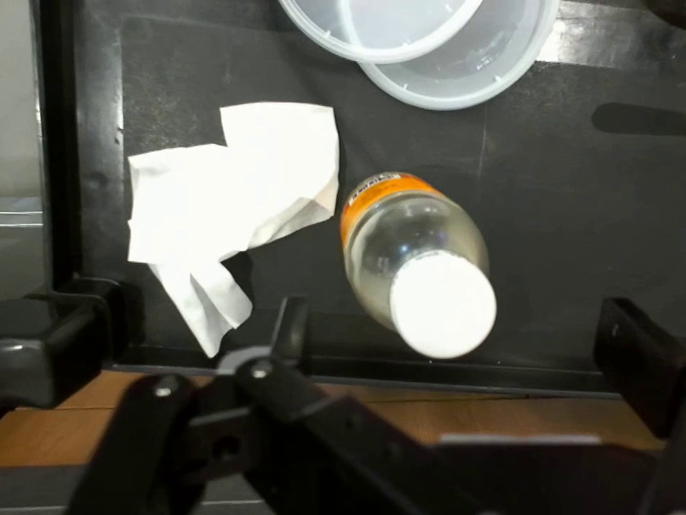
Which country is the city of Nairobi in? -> Kenya
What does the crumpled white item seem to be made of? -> Paper or tissue
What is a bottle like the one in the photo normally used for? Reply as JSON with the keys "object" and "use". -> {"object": "bottle", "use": "holding liquid"}
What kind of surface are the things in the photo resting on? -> They are on a flat, black surface with a raised edge, like a tray.
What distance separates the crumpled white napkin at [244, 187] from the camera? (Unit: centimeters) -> 29.3
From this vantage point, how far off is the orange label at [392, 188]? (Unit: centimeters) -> 24.9
